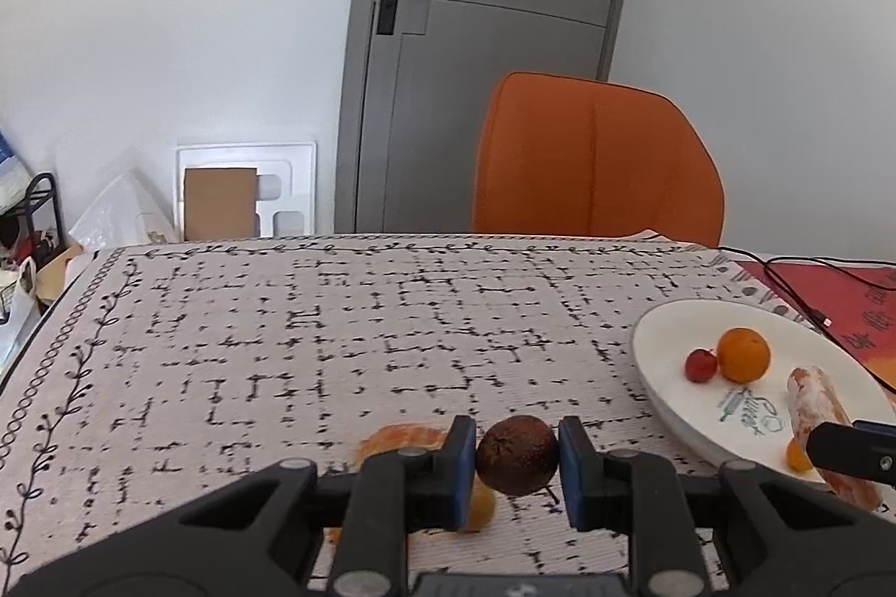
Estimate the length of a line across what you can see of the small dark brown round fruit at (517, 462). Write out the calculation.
True size ≈ 2.1 cm
Endpoints: (517, 415), (517, 496)
Apparent size = 496 − 415 = 81 px
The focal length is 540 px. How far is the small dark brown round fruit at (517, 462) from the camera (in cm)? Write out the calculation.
Distance from the camera = focal length × true size ÷ apparent size = 540 × 2.1 ÷ 81 = 14.0 cm
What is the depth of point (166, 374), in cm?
27.9
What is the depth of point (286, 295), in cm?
38.4
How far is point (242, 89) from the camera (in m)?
1.348
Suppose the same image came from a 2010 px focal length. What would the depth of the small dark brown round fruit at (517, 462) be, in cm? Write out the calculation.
Distance from the camera = focal length × true size ÷ apparent size = 2010 × 2.1 ÷ 81 = 52.1 cm
